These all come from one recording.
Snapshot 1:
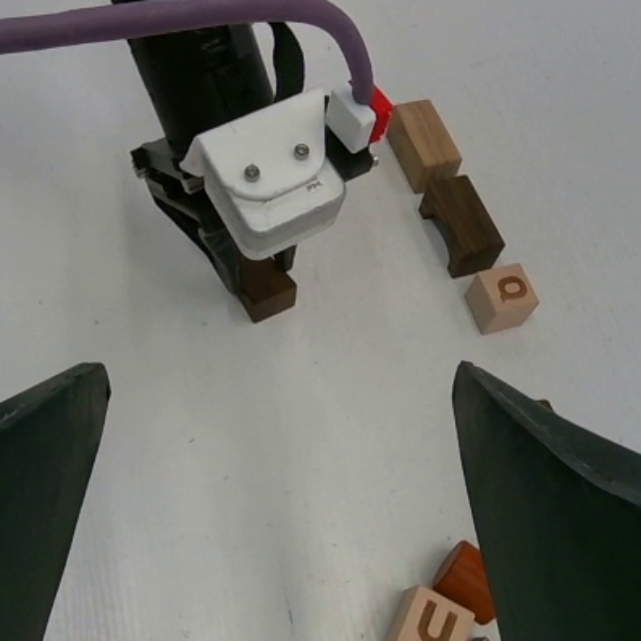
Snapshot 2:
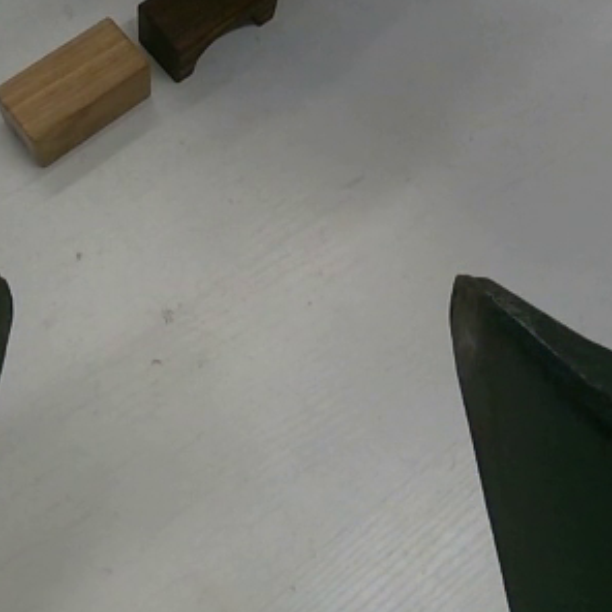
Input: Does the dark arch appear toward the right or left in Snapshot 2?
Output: left
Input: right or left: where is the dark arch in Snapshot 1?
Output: right
